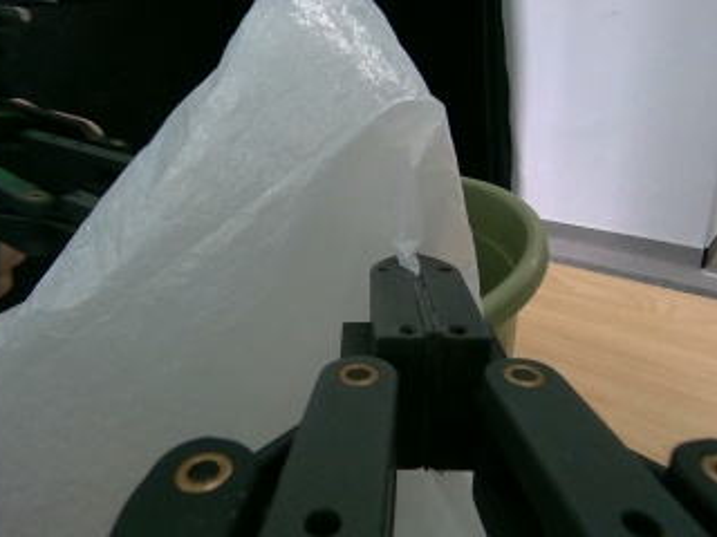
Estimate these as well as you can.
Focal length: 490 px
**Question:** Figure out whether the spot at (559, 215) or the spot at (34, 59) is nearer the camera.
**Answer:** spot at (34, 59)

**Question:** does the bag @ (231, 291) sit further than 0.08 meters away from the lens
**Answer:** yes

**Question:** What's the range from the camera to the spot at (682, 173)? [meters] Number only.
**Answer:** 1.558

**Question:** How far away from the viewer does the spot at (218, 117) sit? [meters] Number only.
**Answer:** 0.141

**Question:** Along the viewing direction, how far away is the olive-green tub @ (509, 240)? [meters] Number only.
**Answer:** 0.273

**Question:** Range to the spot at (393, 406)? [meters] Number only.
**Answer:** 0.065

